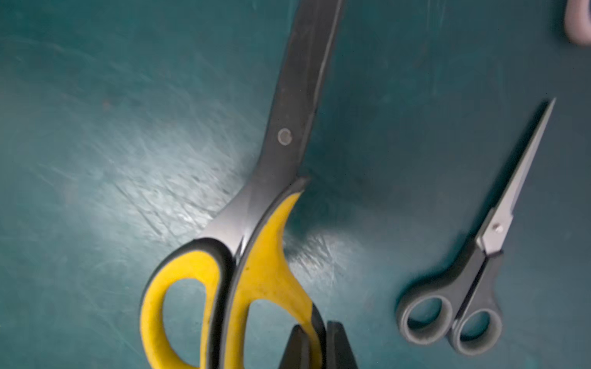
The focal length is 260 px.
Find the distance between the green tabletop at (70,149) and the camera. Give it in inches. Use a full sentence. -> The distance between the lens and the green tabletop at (70,149) is 5.1 inches.
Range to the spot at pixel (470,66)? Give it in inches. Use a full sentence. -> Relative to the camera, the spot at pixel (470,66) sits at a depth of 4.9 inches.
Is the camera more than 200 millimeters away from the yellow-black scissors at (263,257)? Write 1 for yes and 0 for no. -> 0
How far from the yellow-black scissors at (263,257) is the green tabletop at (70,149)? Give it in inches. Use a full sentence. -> As the crow flies, the green tabletop at (70,149) to the yellow-black scissors at (263,257) is 4.6 inches.
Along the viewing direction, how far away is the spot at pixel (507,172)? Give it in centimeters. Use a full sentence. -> In this image, the depth of the spot at pixel (507,172) is roughly 13.3 centimeters.
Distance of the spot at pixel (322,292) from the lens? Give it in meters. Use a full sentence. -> Along the camera's viewing axis, the spot at pixel (322,292) is 0.145 meters out.
